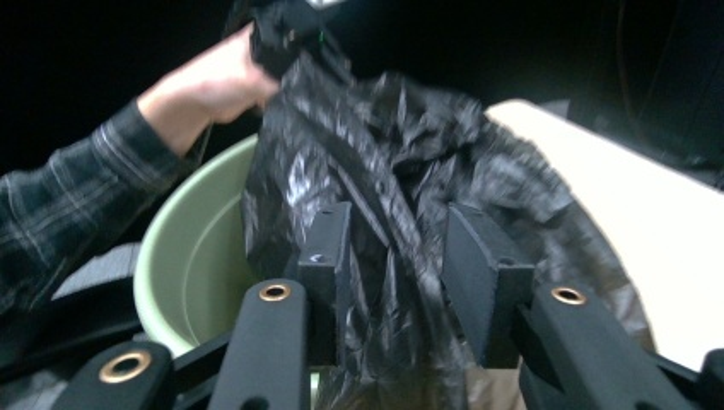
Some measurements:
Prompt: Tell me how far into the scene the spot at (x=694, y=267) sits, measured from the camera. Use meters.
Response: About 0.35 m.

Prompt: What's the camera depth reading for the spot at (x=581, y=122) in meters?
Response: About 1.50 m.

Prompt: depth of the spot at (x=525, y=46)
Use meters.
Response: About 1.36 m.

Prompt: Estimate the distance from the camera to the spot at (x=615, y=134). Use meters.
Response: About 1.52 m.

Prompt: How far away from the viewer does the spot at (x=678, y=289) sit in meters?
Response: About 0.33 m.

Prompt: does the spot at (x=521, y=91) sit closer to the lens than the spot at (x=239, y=151) does
Answer yes or no.
Response: No.

Prompt: What's the length of the vector from the spot at (x=239, y=151) to the spot at (x=694, y=267) in meters?
Response: About 0.42 m.

